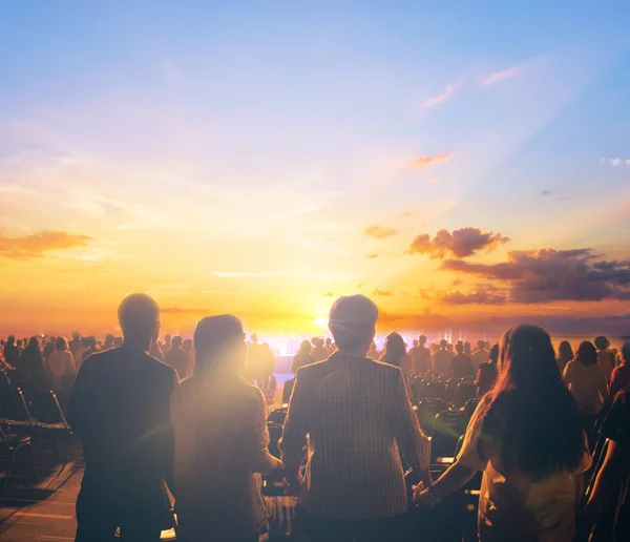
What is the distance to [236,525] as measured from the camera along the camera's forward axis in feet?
8.32

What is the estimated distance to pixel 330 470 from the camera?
2461 millimetres

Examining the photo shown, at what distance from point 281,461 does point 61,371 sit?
31.0 ft

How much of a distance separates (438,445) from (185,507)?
3.32 m

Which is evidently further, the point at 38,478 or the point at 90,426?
the point at 38,478

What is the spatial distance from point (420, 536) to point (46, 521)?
506 cm

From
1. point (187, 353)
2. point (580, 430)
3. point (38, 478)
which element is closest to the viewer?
point (580, 430)

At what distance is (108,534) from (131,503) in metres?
0.18

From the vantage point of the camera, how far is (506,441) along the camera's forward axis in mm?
2387

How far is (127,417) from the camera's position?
9.12ft

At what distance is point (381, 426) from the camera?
8.19 feet

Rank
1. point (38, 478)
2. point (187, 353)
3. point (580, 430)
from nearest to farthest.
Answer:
point (580, 430) < point (38, 478) < point (187, 353)

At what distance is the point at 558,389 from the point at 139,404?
6.36ft

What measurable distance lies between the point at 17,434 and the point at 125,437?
292 inches

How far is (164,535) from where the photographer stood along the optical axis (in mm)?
3020

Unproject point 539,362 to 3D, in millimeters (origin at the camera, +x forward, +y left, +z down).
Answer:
(2398, -953, 391)

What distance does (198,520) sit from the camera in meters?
2.56

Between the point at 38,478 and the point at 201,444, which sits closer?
the point at 201,444

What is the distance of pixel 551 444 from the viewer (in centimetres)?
234

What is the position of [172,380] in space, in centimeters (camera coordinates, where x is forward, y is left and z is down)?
(286, 72, 56)

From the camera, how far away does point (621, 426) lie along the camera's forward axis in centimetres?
273

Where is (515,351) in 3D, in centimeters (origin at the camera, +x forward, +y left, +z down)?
(244, -87, 35)

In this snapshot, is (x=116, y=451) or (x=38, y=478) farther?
(x=38, y=478)
